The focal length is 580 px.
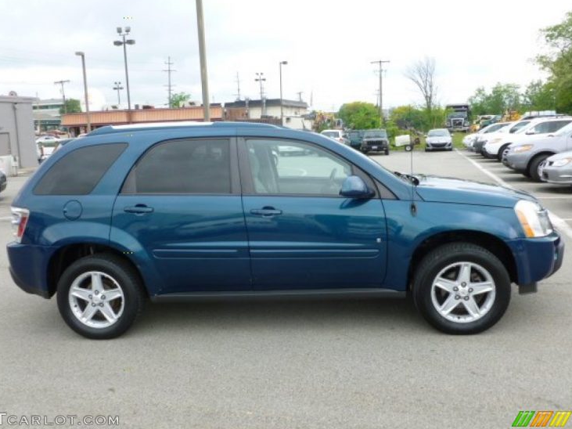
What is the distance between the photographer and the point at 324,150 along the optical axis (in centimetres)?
474

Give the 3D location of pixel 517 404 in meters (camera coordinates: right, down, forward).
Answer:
(1.40, 1.15, 3.52)

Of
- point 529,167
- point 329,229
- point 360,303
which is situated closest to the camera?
point 329,229

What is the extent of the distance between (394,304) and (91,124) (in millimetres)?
68425

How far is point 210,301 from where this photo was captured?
15.7 feet

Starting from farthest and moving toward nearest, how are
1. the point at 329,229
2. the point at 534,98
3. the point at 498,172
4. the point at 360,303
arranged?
the point at 534,98
the point at 498,172
the point at 360,303
the point at 329,229

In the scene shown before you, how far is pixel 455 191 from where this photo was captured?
4.70 m

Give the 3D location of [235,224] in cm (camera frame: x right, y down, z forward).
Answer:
(-40, 8, 456)

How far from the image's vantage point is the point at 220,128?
15.8 ft

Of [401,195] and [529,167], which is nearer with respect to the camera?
[401,195]

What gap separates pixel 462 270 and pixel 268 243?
155 cm

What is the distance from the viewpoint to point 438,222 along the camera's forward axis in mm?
4524

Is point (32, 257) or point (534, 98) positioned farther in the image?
point (534, 98)

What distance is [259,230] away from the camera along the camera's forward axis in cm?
456

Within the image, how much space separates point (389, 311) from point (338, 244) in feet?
3.60

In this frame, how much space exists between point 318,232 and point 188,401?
1625 mm

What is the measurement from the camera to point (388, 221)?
179 inches

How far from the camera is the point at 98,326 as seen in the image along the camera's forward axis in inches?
187

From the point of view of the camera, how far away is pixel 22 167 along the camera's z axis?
103 feet

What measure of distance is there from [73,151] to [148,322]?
5.35 ft

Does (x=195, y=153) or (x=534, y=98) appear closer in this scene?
(x=195, y=153)

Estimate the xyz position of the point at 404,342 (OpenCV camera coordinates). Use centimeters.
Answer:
(93, 100, 454)

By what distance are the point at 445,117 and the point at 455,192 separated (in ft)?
184
